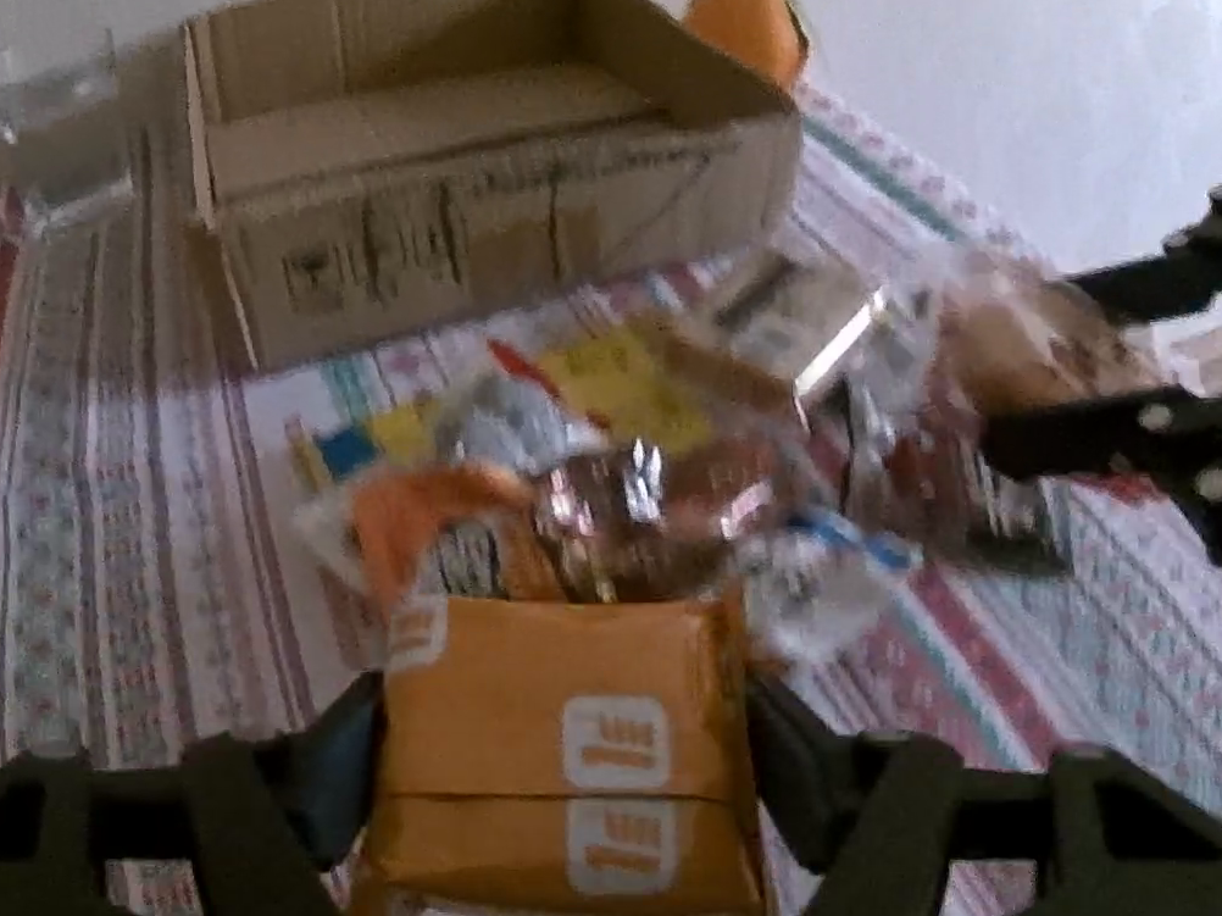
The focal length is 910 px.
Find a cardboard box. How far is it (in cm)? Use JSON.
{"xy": [478, 171], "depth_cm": 31.5}
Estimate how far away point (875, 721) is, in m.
0.245
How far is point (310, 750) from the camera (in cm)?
11.0
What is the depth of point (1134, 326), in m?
0.215
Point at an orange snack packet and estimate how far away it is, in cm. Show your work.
Pixel: (567, 771)
Endpoints: (379, 769), (750, 768)
Size in the image = sqrt((750 - 379)**2 + (769 - 768)**2) = 371 px
Actual size ~ 5.5 cm
Distance = focal length * actual size / size in the image = 910 * 5.5 / 371 = 13.5 cm
